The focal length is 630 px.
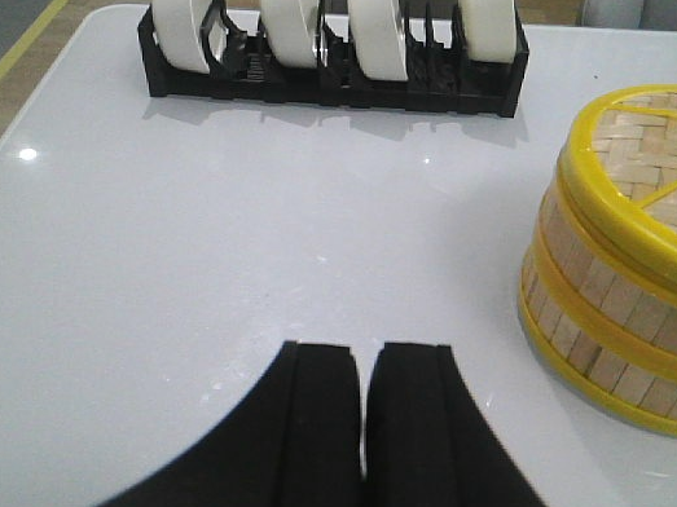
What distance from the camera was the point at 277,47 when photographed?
671mm

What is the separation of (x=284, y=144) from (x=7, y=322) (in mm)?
299

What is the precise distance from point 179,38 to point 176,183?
0.534ft

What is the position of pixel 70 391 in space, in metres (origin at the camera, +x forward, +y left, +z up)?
(0.444, 0.182, -0.094)

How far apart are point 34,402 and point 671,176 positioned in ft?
1.42

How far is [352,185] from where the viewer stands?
606mm

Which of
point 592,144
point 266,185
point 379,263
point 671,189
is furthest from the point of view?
point 266,185

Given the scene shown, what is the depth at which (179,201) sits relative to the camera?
0.58 m

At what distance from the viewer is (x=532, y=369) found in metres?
0.46

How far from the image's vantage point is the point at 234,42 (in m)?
0.74

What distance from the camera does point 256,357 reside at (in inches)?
18.31

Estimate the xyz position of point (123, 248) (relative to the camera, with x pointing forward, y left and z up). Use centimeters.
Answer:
(53.9, 17.9, 0.4)

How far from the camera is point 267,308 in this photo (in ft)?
1.63

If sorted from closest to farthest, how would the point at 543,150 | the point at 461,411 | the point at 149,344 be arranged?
the point at 461,411 < the point at 149,344 < the point at 543,150

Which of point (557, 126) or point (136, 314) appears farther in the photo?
point (557, 126)

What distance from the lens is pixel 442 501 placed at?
0.254 ft

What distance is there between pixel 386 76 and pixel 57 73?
370 mm

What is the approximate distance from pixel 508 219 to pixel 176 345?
0.31m

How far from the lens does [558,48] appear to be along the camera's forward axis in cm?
80.6

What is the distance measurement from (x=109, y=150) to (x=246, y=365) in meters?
0.30

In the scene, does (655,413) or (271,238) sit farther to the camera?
(271,238)

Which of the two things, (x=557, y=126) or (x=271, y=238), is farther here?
(x=557, y=126)

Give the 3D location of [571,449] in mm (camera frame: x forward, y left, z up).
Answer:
(418, -154, -130)
